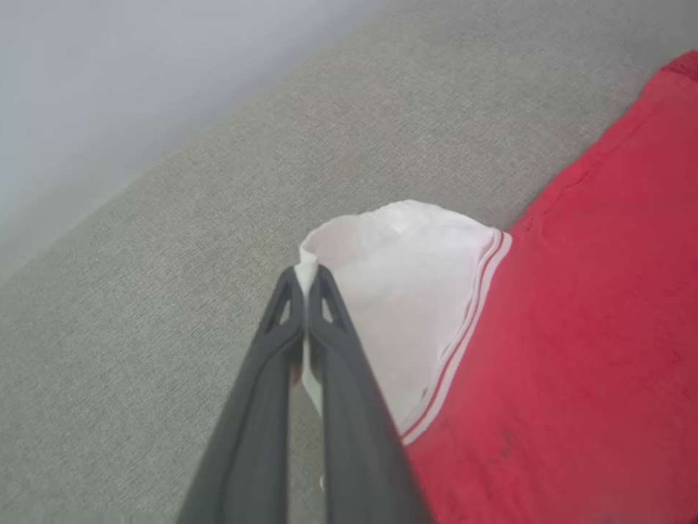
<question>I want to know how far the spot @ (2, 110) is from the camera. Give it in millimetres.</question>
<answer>About 311 millimeters.</answer>
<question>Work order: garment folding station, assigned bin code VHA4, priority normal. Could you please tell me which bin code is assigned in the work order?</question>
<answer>Bin code VHA4</answer>
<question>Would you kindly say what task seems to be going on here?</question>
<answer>Handling a garment, perhaps folding it.</answer>
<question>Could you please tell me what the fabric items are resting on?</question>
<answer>They are lying on a grey, finely textured surface.</answer>
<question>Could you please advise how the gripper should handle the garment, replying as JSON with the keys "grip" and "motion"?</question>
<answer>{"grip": "pinch the fabric gently but firmly at an edge", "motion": "lift slowly and smoothly to avoid snagging or stretching"}</answer>
